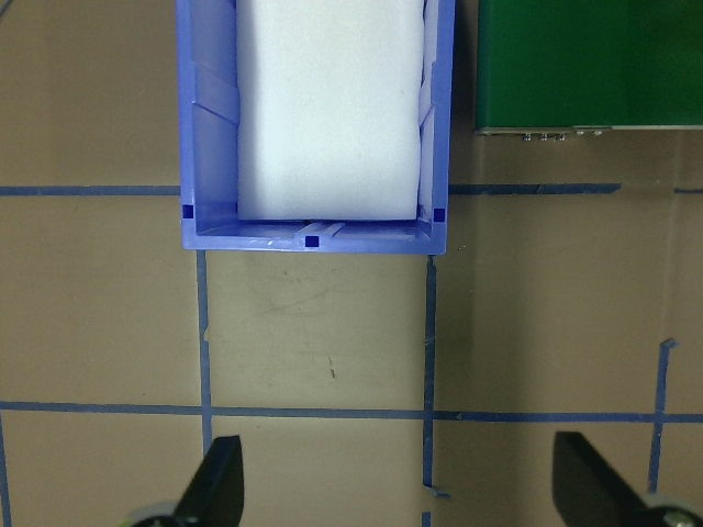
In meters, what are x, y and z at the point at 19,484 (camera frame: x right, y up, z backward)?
(-0.449, -0.295, -0.674)

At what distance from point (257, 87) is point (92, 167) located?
22.8 cm

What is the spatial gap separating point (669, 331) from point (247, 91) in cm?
54.2

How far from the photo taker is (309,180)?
54.6 centimetres

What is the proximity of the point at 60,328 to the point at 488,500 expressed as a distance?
0.574 m

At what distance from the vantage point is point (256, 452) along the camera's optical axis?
0.643 metres

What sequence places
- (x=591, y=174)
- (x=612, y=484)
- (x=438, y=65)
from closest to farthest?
(x=612, y=484) → (x=438, y=65) → (x=591, y=174)

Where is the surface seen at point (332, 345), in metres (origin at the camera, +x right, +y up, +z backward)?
(-0.029, -0.098, -0.613)

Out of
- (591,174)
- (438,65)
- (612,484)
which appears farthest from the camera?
(591,174)

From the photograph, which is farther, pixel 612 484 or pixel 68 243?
pixel 68 243

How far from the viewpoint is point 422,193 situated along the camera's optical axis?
0.508m

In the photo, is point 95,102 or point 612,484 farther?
point 95,102

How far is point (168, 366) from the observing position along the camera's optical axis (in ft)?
2.075

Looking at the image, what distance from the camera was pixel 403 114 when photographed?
0.528 meters

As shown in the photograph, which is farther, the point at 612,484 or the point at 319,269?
the point at 319,269

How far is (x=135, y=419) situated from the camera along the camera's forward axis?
2.124ft

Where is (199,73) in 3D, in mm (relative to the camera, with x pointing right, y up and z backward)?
(-133, 162, -431)

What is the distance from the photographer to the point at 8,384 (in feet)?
2.137

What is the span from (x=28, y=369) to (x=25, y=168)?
0.831 ft

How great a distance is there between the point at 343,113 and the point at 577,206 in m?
0.279

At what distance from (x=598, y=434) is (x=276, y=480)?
40.0 centimetres

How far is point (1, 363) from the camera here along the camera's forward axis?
0.647m

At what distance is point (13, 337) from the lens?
0.640 m
